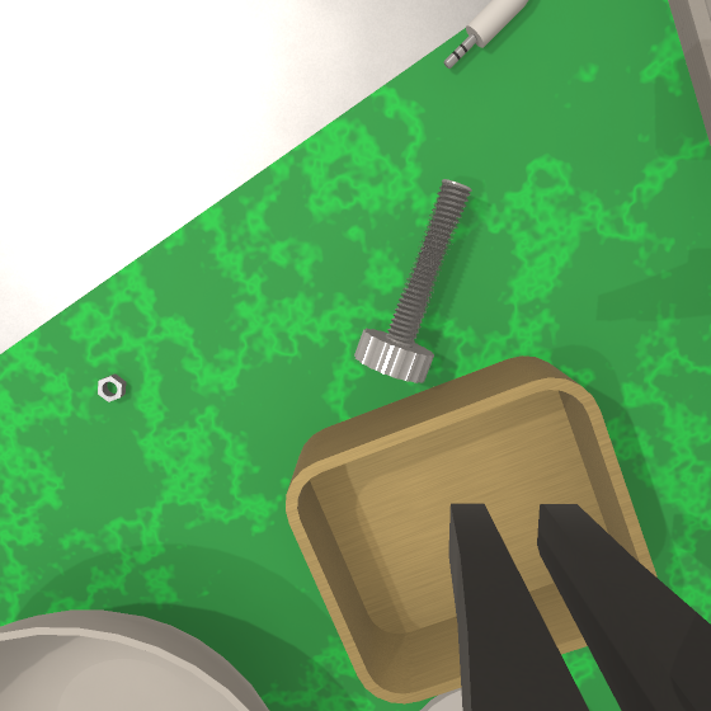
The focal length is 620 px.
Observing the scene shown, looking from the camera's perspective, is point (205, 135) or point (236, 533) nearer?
point (205, 135)

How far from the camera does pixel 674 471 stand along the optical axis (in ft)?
0.854

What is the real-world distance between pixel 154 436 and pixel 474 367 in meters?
0.137

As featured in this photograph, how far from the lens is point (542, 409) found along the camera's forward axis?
0.254m

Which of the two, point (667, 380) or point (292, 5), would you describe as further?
point (667, 380)

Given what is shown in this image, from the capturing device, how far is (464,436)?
0.842ft

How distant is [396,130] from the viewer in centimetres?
23.8

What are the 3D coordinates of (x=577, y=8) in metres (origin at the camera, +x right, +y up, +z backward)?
(0.081, 0.127, -0.228)

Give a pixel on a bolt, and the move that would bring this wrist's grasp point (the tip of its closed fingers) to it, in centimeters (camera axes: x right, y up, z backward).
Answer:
(399,340), offset (-1.0, 3.4, -12.8)

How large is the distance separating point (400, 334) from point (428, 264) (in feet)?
0.091

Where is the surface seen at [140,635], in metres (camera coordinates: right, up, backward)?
(-0.077, -0.101, -0.224)

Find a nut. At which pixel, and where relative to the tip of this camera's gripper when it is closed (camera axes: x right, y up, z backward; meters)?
(107, 392), offset (-0.129, 0.013, -0.153)

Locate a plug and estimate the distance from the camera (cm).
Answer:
[486, 26], 22.1 cm

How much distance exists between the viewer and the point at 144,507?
0.885 ft

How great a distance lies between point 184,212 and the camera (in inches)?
9.69

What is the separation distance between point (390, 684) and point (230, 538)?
88 mm

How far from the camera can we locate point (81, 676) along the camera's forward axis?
282 mm

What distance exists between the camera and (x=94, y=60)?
23.6 cm

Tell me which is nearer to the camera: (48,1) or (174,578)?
(48,1)

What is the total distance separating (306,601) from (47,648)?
0.375ft

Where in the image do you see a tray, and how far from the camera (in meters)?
(408, 494), 0.262 meters
